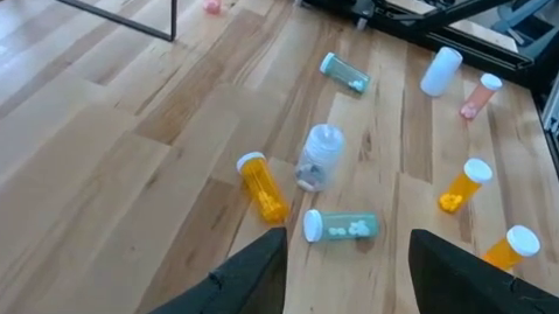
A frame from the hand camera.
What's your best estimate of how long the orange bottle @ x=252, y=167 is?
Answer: 6.9 centimeters
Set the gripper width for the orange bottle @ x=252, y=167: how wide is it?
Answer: 2.5 centimeters
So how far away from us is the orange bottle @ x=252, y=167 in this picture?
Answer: 33.9 centimeters
